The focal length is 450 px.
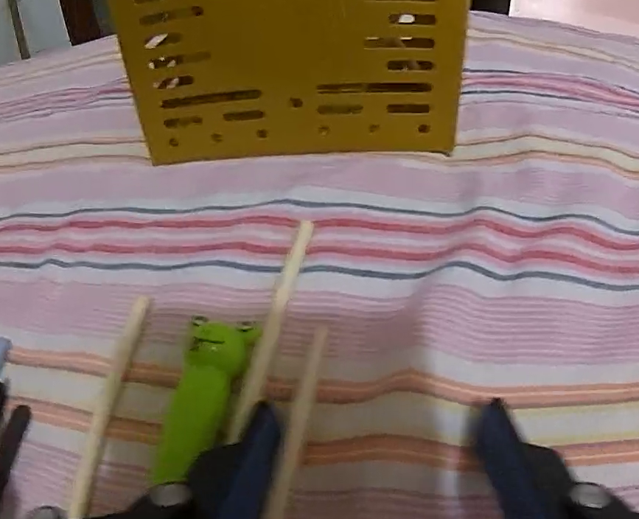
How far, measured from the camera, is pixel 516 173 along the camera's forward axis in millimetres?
186

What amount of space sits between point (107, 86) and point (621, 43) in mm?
428

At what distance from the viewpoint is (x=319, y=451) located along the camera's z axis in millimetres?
114

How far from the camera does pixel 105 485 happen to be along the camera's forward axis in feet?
0.364

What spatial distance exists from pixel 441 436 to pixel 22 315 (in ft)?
0.540

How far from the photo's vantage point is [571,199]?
171 mm

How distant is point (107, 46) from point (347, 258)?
0.364m

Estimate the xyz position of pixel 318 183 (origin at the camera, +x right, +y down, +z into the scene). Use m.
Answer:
(-0.001, -0.032, 0.189)

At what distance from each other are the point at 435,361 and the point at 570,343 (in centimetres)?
4.5

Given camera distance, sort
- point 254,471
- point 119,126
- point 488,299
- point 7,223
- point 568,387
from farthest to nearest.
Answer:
1. point 119,126
2. point 7,223
3. point 488,299
4. point 568,387
5. point 254,471

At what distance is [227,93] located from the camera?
0.193 m

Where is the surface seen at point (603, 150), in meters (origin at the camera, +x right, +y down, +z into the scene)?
(0.143, -0.059, 0.196)

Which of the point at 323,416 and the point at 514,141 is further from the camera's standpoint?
the point at 514,141

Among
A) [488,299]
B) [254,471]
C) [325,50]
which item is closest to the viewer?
[254,471]

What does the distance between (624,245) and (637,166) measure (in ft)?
0.221

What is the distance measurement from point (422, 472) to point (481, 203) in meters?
0.110

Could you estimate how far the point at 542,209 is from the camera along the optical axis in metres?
0.168

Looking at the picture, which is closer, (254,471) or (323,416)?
(254,471)

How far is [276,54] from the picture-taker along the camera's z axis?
0.179 m

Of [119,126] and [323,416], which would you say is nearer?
[323,416]

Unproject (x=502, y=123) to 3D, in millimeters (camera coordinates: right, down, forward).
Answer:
(93, -73, 217)

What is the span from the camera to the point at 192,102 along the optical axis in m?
0.197

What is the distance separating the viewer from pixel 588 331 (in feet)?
0.421
